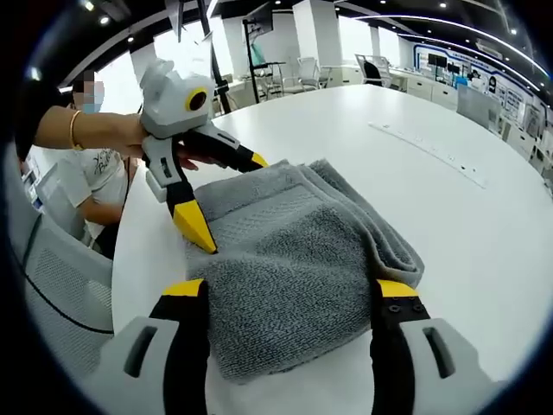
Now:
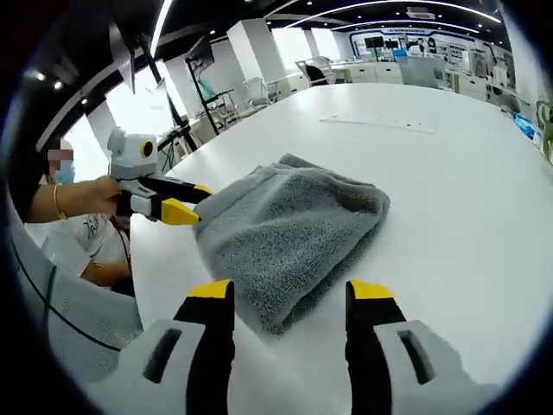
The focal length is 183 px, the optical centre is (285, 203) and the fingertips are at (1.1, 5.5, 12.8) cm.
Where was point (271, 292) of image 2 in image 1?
[244, 358]
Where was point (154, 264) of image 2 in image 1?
[140, 239]
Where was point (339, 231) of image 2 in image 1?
[354, 313]
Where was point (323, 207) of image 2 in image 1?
[348, 267]
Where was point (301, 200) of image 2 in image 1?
[324, 245]
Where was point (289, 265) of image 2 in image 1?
[278, 337]
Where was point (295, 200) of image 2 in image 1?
[316, 242]
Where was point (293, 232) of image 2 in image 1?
[298, 293]
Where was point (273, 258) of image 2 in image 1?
[261, 317]
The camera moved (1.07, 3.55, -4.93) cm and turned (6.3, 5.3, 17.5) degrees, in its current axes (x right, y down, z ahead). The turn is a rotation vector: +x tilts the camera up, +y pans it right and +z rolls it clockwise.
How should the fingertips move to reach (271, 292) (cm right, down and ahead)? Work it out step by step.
In image 1: (244, 358)
Lens distortion: too large to triangulate
Estimated depth ≈ 12.1 cm
Right of the camera ≈ -1.0 cm
Down from the camera ≈ 6.5 cm
From the fingertips = (right, down, depth) - fingertips = (-1.0, 6.5, 12.1) - (1.1, 5.5, 12.8) = (-2.1, 1.0, -0.7) cm
Is that point where the fingertips would close? maybe
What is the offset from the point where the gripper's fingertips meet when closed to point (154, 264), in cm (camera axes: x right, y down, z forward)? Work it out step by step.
In image 1: (140, 239)
Lens distortion: too large to triangulate
Estimated depth ≈ 24.3 cm
Right of the camera ≈ -22.7 cm
Down from the camera ≈ 10.5 cm
From the fingertips = (right, down, depth) - fingertips = (-22.7, 10.5, 24.3) - (1.1, 5.5, 12.8) = (-23.8, 5.0, 11.5) cm
Is that point where the fingertips would close? no
